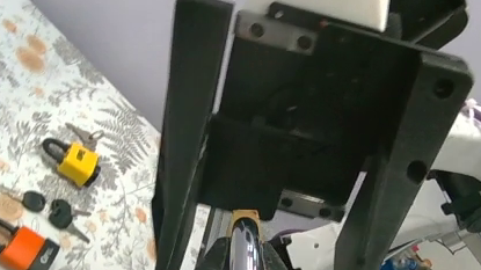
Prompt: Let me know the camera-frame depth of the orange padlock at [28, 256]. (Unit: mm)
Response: 418 millimeters

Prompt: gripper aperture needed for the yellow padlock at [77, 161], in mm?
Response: 43 millimeters

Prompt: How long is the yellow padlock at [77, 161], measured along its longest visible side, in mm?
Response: 72 millimeters

